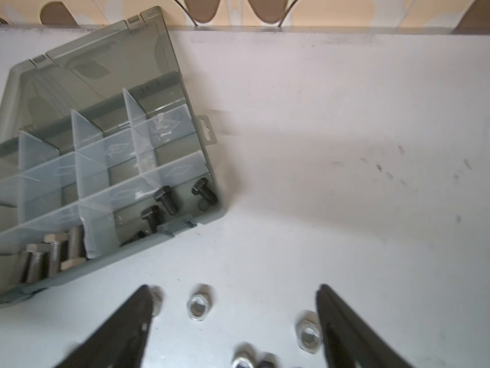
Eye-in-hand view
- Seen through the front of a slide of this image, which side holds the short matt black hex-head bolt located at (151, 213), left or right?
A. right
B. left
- B
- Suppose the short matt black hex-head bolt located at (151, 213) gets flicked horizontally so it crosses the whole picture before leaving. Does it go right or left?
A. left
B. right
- B
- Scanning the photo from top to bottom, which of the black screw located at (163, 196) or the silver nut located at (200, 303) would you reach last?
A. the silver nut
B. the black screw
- A
